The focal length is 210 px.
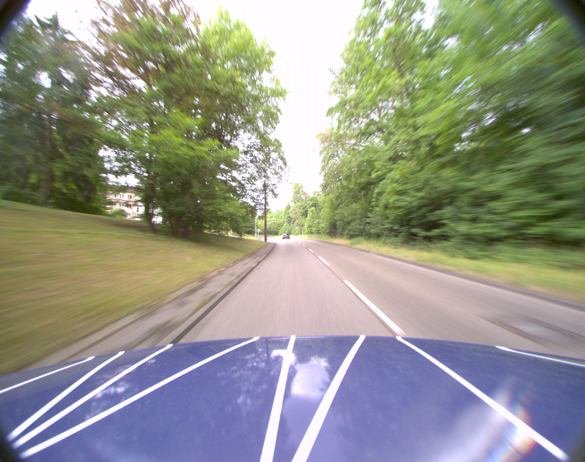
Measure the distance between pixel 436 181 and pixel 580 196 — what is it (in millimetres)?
5117

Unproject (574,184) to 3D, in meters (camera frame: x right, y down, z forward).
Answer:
(6.16, -1.08, 4.51)

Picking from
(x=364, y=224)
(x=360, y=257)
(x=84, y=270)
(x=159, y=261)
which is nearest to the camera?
(x=84, y=270)

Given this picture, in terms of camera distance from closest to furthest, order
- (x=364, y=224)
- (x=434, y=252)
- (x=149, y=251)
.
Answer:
(x=149, y=251) < (x=434, y=252) < (x=364, y=224)

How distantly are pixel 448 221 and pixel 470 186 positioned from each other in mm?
1586

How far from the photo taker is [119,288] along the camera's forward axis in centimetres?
482

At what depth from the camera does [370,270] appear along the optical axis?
8.23 meters

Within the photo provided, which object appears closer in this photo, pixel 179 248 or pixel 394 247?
pixel 179 248

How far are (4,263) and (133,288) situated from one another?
98.1 inches

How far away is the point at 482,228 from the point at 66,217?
17.7m

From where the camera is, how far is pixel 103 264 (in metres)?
5.91

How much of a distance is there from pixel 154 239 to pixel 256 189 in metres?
16.2

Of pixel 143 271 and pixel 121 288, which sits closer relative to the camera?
pixel 121 288

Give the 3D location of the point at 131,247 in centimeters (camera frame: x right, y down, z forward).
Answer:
(-659, 58, 832)

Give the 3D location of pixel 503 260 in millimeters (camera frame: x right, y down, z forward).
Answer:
(6231, 806, 6107)

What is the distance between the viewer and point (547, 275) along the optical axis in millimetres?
5121

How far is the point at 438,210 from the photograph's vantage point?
31.2 feet

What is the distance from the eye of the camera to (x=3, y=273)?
4.11 meters

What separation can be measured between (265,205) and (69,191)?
2025 centimetres

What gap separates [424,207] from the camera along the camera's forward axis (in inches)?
395

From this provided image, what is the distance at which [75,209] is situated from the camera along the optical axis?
72.2 feet

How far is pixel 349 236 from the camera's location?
903 inches

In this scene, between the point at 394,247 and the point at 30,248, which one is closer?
the point at 30,248
